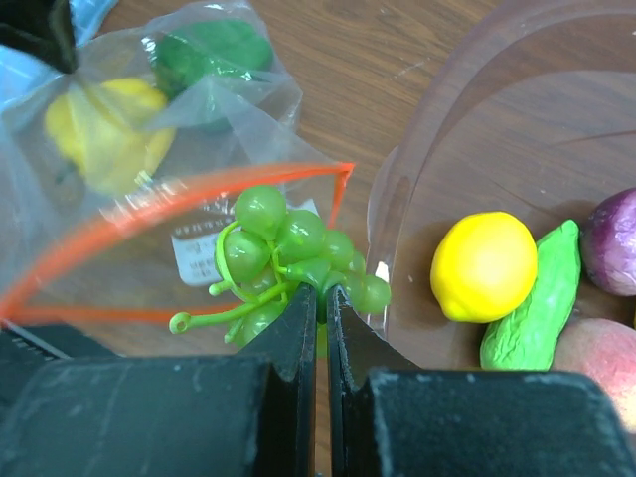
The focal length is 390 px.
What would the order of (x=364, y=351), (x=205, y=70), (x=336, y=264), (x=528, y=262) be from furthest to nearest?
1. (x=205, y=70)
2. (x=528, y=262)
3. (x=336, y=264)
4. (x=364, y=351)

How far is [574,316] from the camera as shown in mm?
305

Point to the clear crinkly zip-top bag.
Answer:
(100, 249)

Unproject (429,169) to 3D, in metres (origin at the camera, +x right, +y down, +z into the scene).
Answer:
(0.089, -0.065, 0.335)

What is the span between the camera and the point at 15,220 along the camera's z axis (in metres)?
0.32

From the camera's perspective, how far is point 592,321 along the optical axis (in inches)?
10.77

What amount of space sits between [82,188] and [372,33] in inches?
11.45

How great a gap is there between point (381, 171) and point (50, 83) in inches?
11.63

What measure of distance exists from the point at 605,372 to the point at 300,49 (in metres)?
0.35

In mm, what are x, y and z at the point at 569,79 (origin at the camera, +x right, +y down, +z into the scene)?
(225, -152, 356)

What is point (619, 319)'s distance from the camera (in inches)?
12.14

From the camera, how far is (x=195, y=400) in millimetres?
31

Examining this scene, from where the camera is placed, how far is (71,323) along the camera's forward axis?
305 millimetres

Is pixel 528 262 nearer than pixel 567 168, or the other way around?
pixel 528 262

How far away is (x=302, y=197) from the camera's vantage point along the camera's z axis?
322mm

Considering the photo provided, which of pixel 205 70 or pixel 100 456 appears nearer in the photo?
pixel 100 456

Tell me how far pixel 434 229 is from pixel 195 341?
8.34 inches

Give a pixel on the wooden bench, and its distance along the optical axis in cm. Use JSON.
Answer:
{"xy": [397, 60], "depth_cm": 35.9}

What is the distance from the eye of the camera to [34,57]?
0.28m
